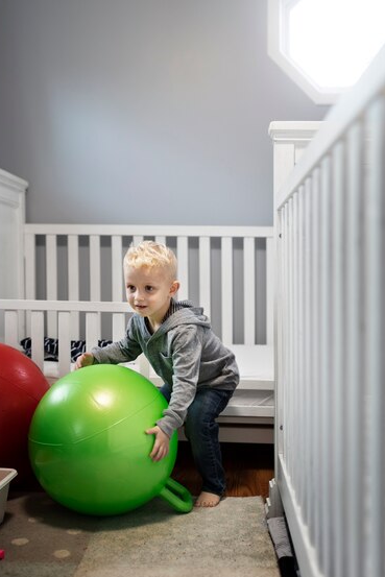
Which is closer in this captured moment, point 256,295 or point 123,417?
point 123,417

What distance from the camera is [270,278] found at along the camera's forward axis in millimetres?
2211

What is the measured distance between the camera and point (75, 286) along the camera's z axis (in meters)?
2.25

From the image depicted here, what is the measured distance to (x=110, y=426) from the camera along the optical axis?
118 centimetres

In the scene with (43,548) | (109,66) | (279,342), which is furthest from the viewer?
(109,66)

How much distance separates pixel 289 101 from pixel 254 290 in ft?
2.34

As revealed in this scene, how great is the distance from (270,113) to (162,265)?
3.62 ft

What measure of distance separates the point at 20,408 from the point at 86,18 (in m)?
1.56

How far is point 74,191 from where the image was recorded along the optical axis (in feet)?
7.49

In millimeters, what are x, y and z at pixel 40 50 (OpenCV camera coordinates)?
(-577, -901, 2265)

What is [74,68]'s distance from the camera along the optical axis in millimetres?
2262

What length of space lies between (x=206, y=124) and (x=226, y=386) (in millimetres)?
1134

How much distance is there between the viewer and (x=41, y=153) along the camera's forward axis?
2.28 meters

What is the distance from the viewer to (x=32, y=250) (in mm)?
2233

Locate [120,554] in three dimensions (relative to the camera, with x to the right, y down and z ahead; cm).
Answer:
(-13, 50, 111)

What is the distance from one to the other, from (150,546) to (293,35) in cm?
188

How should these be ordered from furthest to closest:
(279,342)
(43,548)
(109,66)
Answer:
1. (109,66)
2. (279,342)
3. (43,548)

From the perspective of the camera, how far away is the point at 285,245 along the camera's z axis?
120 cm

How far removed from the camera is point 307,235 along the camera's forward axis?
2.73 feet

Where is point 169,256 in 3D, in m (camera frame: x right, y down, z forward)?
(-0.05, -0.08, 1.41)

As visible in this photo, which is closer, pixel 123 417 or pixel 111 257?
pixel 123 417

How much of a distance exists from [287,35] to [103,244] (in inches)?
40.9

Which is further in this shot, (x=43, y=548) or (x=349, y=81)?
(x=349, y=81)
